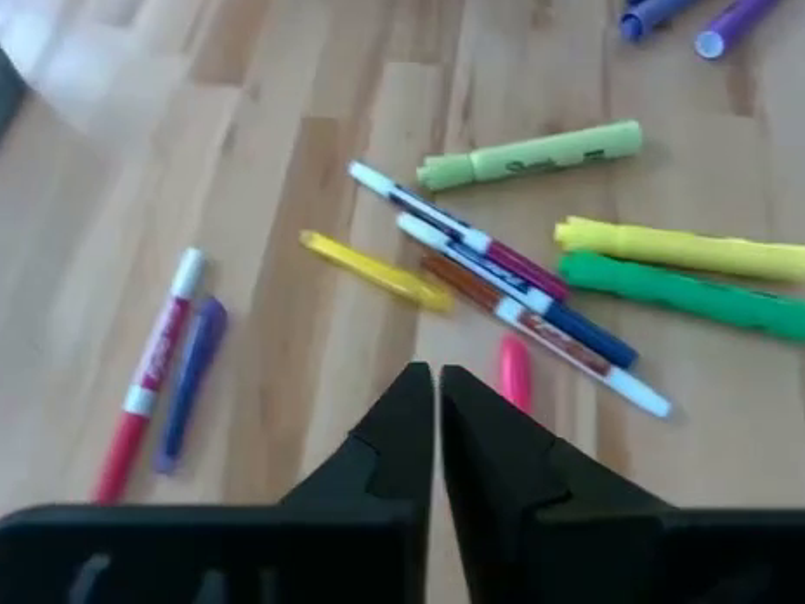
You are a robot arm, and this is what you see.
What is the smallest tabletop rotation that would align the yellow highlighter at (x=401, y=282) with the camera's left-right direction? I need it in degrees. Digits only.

28

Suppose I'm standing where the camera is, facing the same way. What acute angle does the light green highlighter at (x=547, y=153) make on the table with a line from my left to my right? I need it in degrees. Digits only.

10

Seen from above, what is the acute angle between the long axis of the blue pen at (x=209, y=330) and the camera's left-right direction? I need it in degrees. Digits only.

82

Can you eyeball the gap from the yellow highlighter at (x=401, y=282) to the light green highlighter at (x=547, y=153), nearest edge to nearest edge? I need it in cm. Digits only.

4.8

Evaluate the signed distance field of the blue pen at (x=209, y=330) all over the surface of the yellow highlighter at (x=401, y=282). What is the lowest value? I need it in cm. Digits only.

5.4

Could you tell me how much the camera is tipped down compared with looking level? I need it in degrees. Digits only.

67

